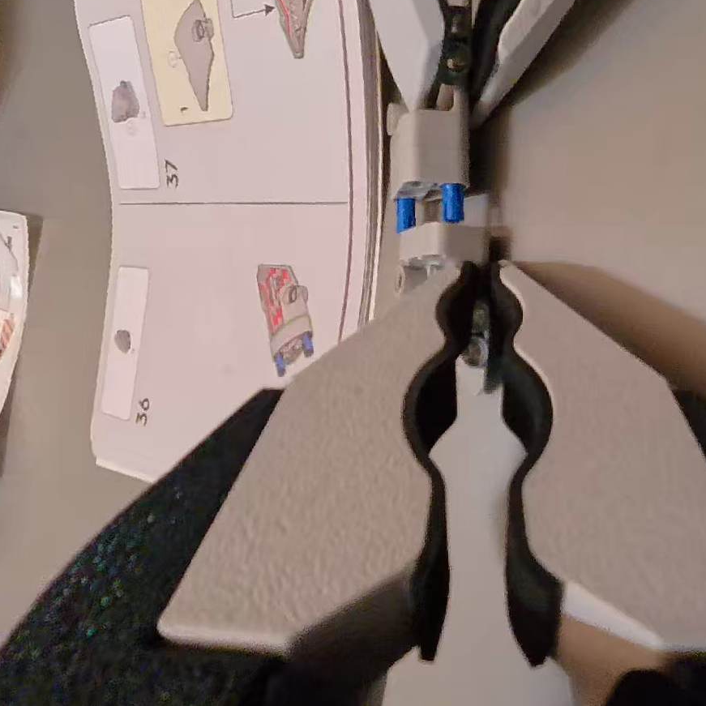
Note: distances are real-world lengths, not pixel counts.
range the spot at pixel x=283, y=266 to the spot at pixel x=189, y=472	11.8 cm
range the spot at pixel x=533, y=36 to the spot at pixel x=701, y=14	3.4 cm
range the spot at pixel x=10, y=649 to the spot at pixel x=692, y=229	12.3 cm
distance camera to the spot at pixel x=155, y=424	24.0 cm
camera-to-spot at pixel x=701, y=14 distance	11.9 cm
the spot at pixel x=189, y=472 z-depth	8.9 cm
estimated depth of the spot at pixel x=283, y=266	19.9 cm
the spot at pixel x=533, y=36 or the spot at pixel x=10, y=649 farther away	the spot at pixel x=533, y=36
